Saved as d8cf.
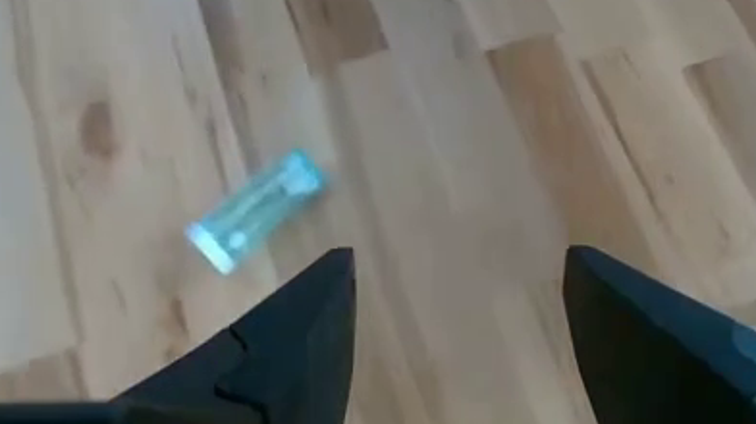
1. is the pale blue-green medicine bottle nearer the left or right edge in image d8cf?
Left
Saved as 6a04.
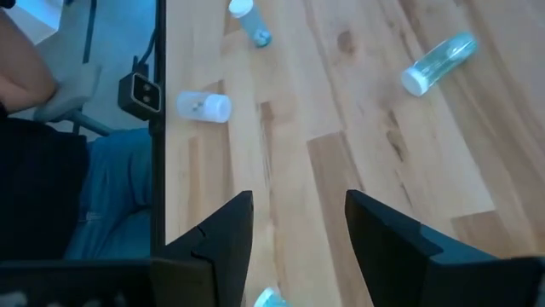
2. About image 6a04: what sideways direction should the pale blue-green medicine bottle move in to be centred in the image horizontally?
Left
